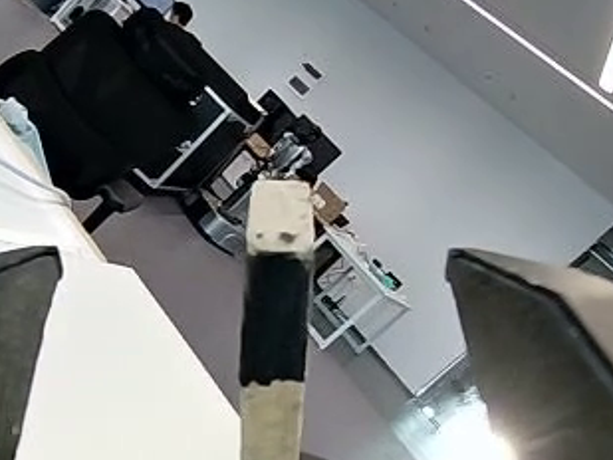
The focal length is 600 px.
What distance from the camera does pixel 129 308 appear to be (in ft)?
2.205

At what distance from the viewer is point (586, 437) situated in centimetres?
6.4

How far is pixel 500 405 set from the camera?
0.083m

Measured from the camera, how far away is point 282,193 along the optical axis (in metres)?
0.094

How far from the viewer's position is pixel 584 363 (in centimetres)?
6.4

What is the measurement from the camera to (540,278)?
75 mm

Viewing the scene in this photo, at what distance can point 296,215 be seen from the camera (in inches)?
3.62

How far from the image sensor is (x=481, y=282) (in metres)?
0.088

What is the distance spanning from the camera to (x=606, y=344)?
64mm

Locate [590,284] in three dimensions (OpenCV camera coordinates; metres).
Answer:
(0.032, 0.006, 0.073)
